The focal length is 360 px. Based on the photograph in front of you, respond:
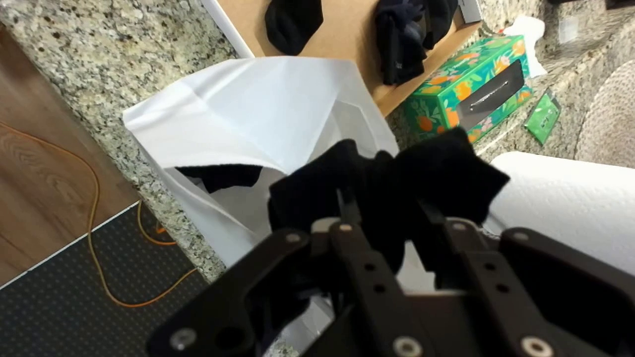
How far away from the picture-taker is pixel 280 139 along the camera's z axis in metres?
0.224

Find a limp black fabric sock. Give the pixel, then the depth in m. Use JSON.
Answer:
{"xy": [382, 181], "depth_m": 0.157}

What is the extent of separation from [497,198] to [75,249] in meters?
1.252

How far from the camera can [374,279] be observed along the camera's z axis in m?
0.093

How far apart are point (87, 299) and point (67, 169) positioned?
0.445 metres

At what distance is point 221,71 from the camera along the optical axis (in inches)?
14.79

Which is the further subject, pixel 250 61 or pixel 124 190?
pixel 124 190

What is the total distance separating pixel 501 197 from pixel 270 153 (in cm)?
49.3

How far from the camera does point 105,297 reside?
1249 millimetres

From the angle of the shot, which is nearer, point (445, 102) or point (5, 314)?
point (445, 102)

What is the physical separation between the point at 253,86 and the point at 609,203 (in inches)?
18.27

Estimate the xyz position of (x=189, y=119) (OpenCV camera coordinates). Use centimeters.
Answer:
(-10.6, -4.9, 29.7)

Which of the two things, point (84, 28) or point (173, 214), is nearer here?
point (84, 28)

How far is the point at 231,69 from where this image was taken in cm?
36.5

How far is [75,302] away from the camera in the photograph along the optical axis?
121.0 cm

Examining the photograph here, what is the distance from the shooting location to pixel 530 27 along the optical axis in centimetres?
75.2

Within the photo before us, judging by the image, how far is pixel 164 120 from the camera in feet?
0.982

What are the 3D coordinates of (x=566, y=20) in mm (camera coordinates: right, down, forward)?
(557, -360, 823)
